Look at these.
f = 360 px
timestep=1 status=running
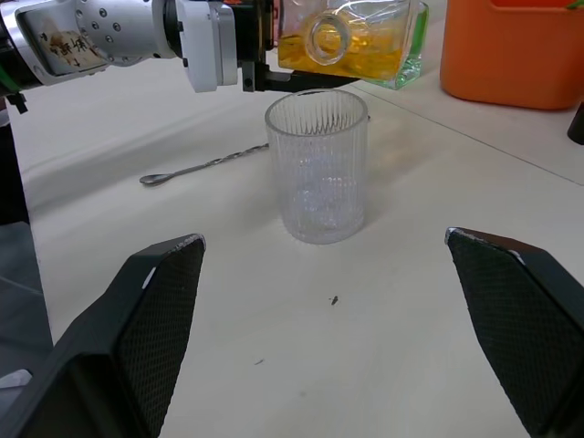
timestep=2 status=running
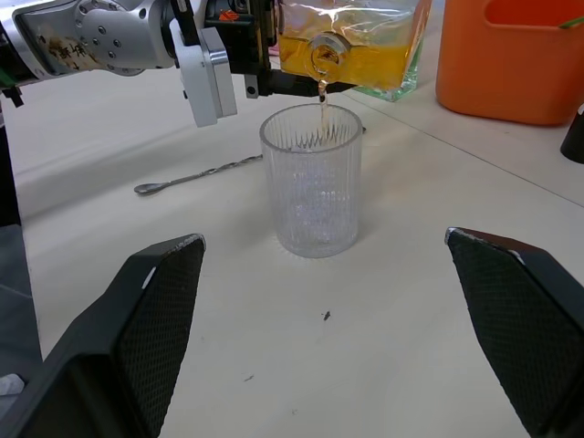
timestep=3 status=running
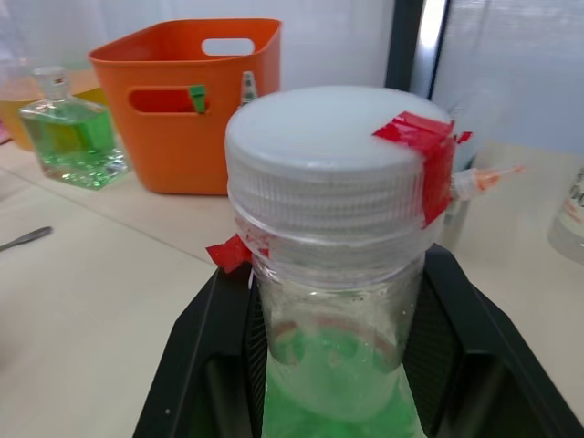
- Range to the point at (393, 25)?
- 59.7 cm
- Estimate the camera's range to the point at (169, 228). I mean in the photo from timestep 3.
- 36.5 cm
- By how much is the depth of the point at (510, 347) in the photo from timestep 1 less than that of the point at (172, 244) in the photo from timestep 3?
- 26.8 cm
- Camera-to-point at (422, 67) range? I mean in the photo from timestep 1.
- 49.4 cm
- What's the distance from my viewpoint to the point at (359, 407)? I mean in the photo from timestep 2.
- 19.3 cm
